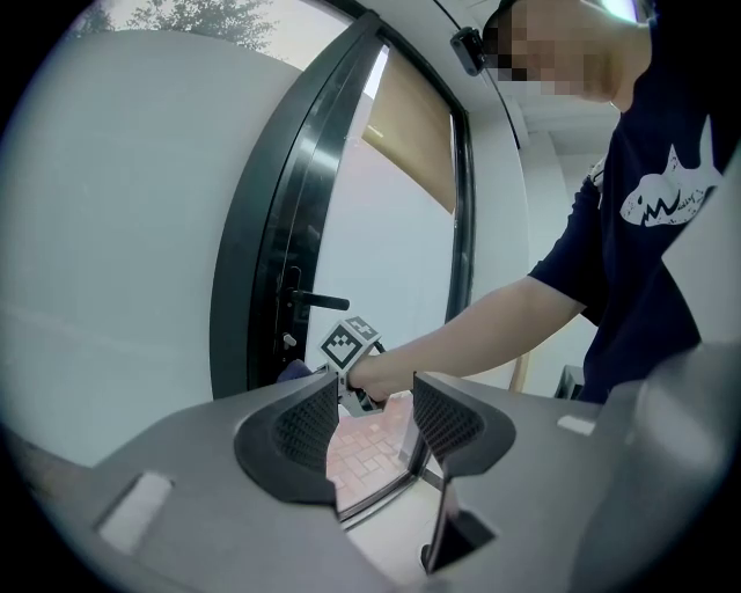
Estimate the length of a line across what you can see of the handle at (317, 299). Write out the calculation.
Physical size ≈ 11.8 cm
Edges: (289, 296), (349, 303)
Size in pixels = √((349 - 289)² + (303 - 296)²) = 60 px
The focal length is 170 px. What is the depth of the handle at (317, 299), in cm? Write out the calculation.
Depth = focal length · physical size / size in pixels = 170 · 11.8 / 60 = 33.4 cm
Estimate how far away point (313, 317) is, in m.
0.386
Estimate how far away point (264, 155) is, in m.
0.230
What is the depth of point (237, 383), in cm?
24.3
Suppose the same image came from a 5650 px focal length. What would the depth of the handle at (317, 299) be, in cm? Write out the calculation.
Depth = focal length · physical size / size in pixels = 5650 · 11.8 / 60 = 1111.2 cm
